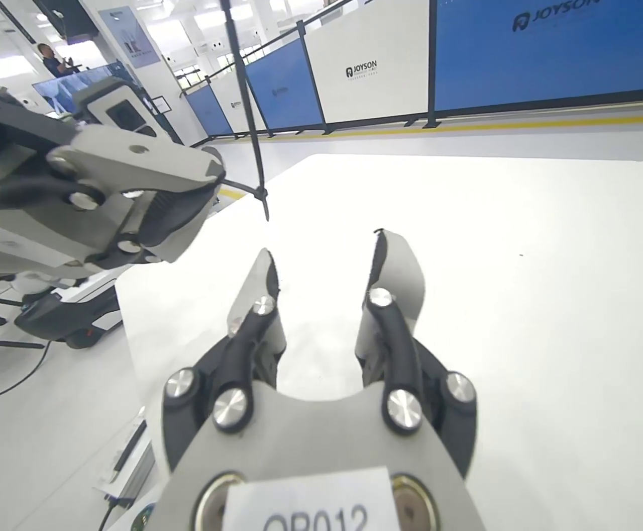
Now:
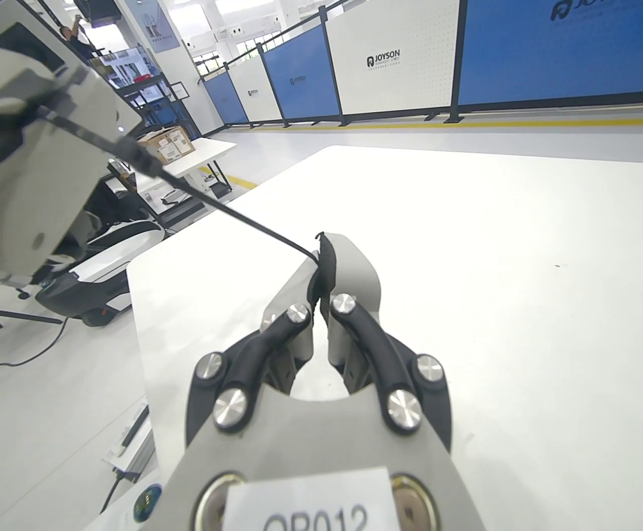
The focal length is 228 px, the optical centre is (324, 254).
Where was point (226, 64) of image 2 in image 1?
[207, 77]
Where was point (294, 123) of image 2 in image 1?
[279, 133]
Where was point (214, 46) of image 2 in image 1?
[195, 59]
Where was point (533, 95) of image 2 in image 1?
[503, 100]
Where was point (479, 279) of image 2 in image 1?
[457, 271]
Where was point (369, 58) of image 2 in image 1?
[348, 69]
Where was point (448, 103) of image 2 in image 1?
[425, 110]
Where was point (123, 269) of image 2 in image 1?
[111, 286]
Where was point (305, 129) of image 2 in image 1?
[290, 139]
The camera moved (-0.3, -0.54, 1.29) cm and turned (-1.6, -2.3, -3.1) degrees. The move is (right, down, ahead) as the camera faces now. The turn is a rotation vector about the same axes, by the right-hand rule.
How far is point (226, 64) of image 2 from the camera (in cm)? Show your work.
In image 1: (207, 77)
Lens distortion: small
Corrected for the turn = (207, 77) rotated by (1.6, 2.3, 3.1) degrees = (226, 64)
Parallax in x = 226 - 226 = 0 px, too small to triangulate
Estimated depth: about 371.1 cm
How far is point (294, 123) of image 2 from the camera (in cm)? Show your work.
In image 1: (279, 133)
Lens distortion: small
Corrected for the turn = (279, 133) rotated by (1.6, 2.3, 3.1) degrees = (295, 124)
Parallax in x = 295 - 294 = 1 px, too small to triangulate
Estimated depth: about 345.3 cm
